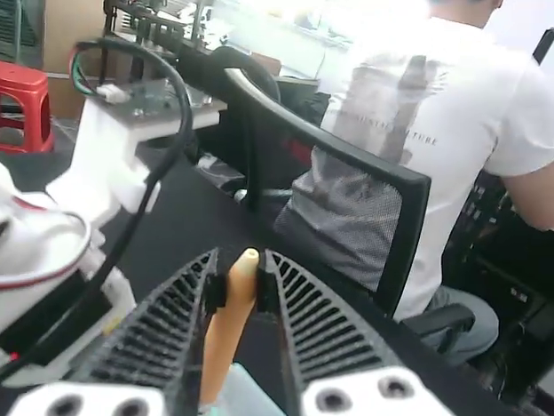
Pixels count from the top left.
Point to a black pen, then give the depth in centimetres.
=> The camera can't see the black pen from here.
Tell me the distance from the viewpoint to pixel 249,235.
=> I'd estimate 58.9 centimeters.
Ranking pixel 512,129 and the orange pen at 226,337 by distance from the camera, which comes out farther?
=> The farther one is pixel 512,129.
